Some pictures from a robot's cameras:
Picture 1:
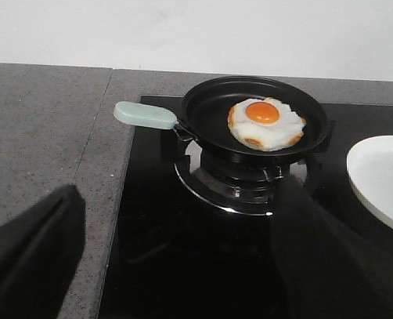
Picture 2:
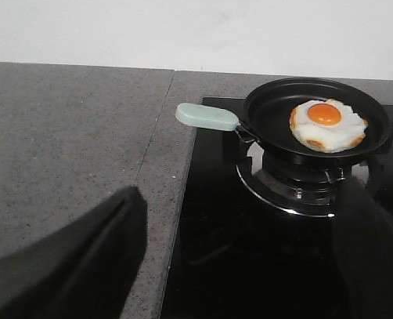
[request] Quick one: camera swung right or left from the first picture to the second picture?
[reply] Left.
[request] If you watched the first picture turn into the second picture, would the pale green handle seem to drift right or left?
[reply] Right.
